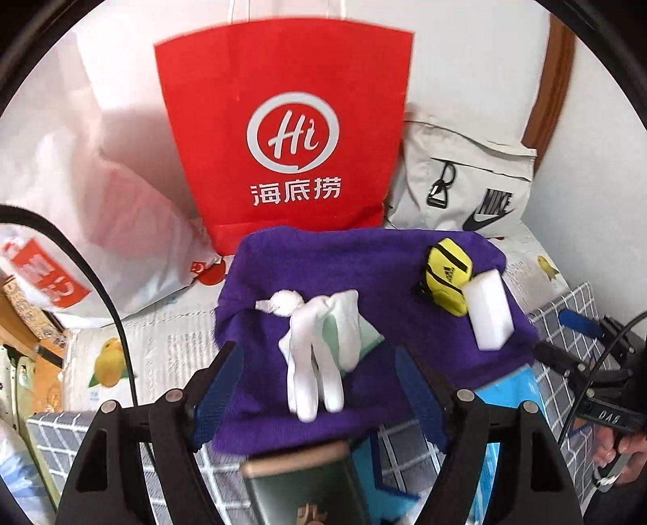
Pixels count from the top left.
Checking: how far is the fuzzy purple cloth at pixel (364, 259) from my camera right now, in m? I'd say 0.305 meters.
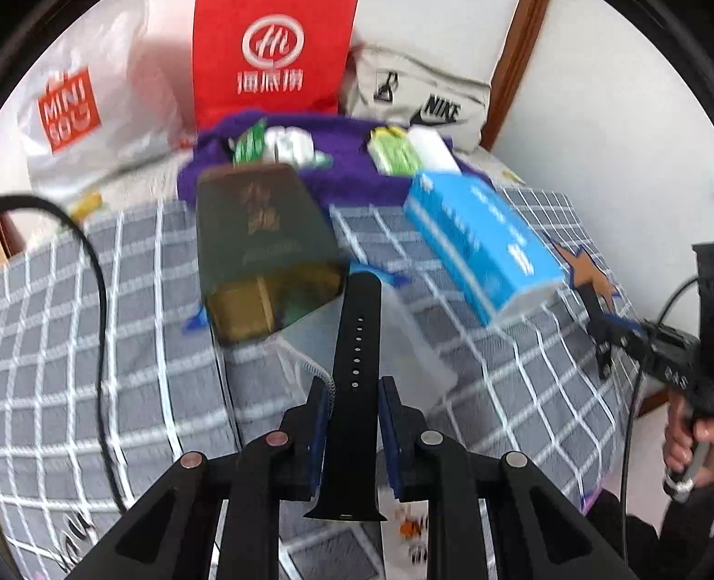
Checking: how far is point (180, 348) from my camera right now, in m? I'd say 0.150 meters.
